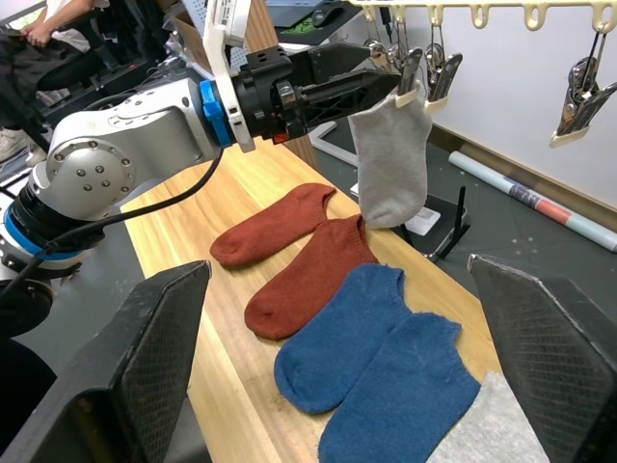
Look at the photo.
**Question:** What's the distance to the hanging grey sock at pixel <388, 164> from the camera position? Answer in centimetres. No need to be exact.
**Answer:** about 40 cm

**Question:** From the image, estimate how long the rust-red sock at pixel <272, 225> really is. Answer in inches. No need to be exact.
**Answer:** about 8 in

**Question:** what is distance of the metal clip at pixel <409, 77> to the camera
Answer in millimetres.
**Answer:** about 294 mm

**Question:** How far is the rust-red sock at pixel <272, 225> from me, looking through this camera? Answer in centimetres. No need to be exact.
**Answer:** about 52 cm

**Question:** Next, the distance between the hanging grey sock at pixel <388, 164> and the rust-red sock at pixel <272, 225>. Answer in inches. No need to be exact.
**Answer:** about 8 in

